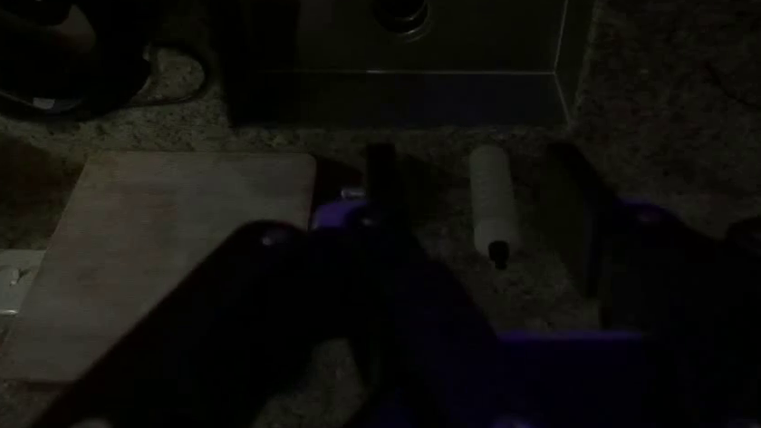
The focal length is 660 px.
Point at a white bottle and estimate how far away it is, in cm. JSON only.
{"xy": [492, 199], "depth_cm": 94.4}
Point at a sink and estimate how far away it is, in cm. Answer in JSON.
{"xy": [406, 98], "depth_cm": 108.6}
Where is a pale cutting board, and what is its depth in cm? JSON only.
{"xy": [161, 225], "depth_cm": 99.5}
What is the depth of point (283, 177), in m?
1.045
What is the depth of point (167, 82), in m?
1.004
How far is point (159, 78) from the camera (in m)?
1.000
